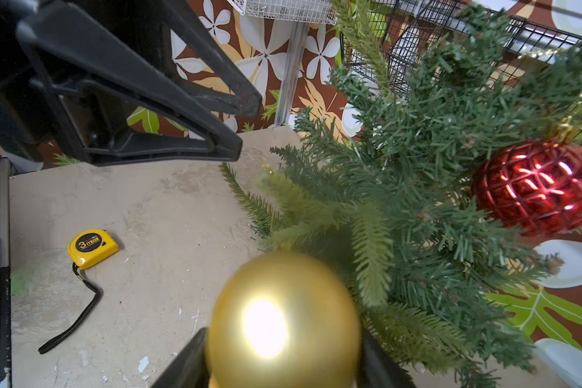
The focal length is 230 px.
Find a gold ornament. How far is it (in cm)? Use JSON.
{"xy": [284, 342], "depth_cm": 7.4}
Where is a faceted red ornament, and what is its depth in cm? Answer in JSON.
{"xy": [540, 184], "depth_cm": 12.2}
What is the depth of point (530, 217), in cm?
12.7
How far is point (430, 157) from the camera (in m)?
0.16
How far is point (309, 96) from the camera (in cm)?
76.0
